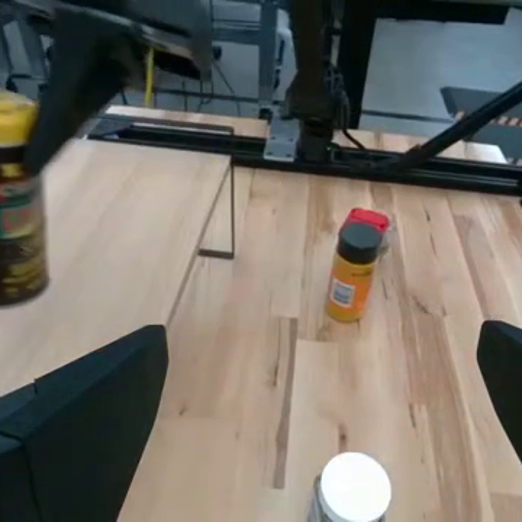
The side offset from the fingertips to the white-lidded jar at pixel (354, 483) works out to 3.4 cm right.
For pointing at the white-lidded jar at pixel (354, 483), the required shift in the wrist image is down.
The white-lidded jar at pixel (354, 483) appears at a camera distance of 29.8 cm.
